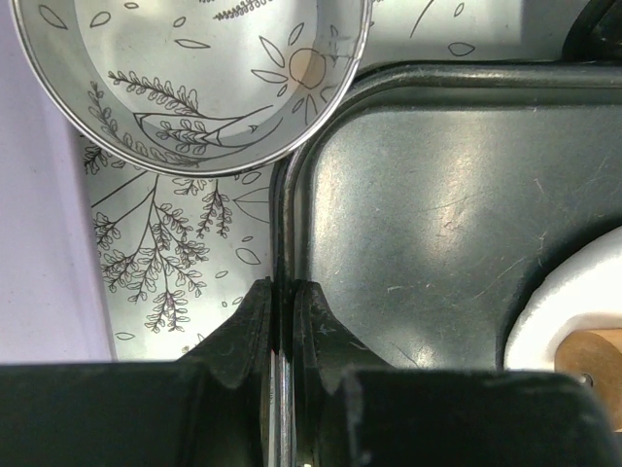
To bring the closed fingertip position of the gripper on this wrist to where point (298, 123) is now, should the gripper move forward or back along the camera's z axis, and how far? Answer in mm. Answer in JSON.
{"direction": "back", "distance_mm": 30}

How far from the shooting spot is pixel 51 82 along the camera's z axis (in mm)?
98

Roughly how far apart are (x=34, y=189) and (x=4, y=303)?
0.137ft

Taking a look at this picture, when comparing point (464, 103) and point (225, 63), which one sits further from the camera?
point (464, 103)

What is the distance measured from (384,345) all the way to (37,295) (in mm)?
130

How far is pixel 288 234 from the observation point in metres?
0.140

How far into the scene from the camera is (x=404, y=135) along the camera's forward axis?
0.140 metres

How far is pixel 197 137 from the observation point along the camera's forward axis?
0.126m

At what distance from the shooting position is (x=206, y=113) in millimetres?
124

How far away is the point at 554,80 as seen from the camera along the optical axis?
138mm

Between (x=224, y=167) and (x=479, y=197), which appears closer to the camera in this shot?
(x=224, y=167)

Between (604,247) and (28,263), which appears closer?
(28,263)

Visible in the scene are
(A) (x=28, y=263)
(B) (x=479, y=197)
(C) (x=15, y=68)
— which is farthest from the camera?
(B) (x=479, y=197)

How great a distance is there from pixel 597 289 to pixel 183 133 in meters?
0.170

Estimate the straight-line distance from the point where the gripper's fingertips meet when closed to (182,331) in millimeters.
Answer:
43

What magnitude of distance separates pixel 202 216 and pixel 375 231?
0.061 metres

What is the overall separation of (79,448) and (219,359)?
0.048 meters

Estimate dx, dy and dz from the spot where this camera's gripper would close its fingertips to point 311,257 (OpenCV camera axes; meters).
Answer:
(0.008, -0.012, 0.001)

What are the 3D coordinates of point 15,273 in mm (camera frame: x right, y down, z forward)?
(-94, 13, 128)

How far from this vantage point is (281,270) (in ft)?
0.461

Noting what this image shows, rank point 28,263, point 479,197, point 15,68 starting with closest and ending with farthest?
1. point 15,68
2. point 28,263
3. point 479,197

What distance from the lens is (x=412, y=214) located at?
153 mm

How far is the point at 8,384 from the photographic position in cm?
3.1

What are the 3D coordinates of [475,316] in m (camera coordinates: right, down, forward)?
(0.069, 0.035, 0.178)

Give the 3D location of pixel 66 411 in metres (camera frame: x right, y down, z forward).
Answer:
(-0.018, 0.013, 0.030)

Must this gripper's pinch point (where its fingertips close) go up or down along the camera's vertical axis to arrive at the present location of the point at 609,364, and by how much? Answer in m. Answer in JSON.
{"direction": "down", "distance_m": 0.031}

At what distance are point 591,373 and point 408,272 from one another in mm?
88
